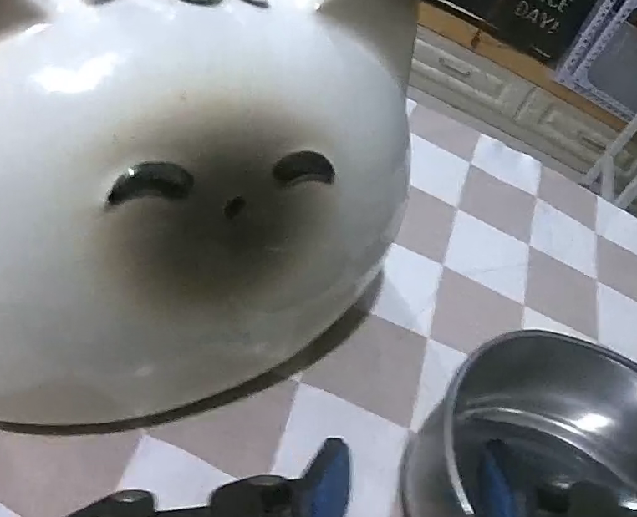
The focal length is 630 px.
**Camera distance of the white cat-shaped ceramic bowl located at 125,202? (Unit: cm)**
about 13.2 cm

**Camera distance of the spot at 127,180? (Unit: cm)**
about 13.0 cm

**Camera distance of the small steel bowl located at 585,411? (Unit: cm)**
about 19.8 cm

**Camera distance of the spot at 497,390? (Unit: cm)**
about 19.6 cm

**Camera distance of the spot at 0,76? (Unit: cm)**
about 11.9 cm

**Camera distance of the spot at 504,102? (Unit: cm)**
about 181.4 cm

